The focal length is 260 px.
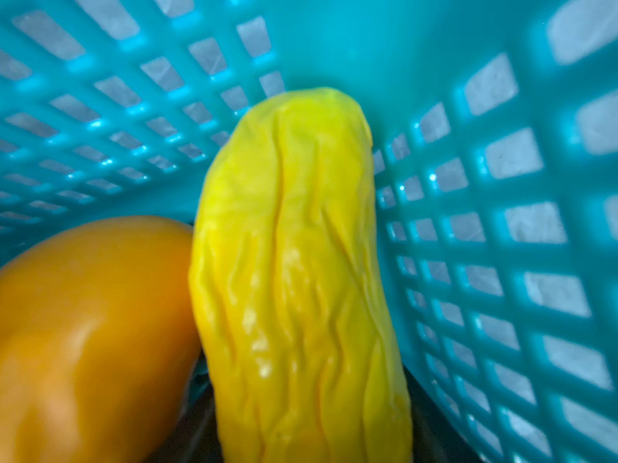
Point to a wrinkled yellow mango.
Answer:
[296,261]

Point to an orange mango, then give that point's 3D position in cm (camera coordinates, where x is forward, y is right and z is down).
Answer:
(71,320), at (7.1, -6.4, 2.2)

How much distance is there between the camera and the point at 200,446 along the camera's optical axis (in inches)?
2.48

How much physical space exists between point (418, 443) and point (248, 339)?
0.048 metres

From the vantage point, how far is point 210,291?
6.7cm

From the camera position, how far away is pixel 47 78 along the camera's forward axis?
0.071 metres

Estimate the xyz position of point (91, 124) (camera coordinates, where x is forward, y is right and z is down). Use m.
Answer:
(0.085, -0.070, -0.032)

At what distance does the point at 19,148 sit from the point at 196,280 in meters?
0.081

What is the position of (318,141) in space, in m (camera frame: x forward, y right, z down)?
(0.068, 0.003, -0.022)

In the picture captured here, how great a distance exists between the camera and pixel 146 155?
0.314 feet

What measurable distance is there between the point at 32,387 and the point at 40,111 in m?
0.072

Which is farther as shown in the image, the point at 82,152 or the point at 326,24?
the point at 82,152

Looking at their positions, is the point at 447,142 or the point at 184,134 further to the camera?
the point at 184,134

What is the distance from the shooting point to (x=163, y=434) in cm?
8.0

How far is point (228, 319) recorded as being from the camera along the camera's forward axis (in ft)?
0.214

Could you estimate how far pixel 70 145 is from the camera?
0.089 meters

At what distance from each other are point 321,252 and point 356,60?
0.050m

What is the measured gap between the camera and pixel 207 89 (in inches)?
3.10
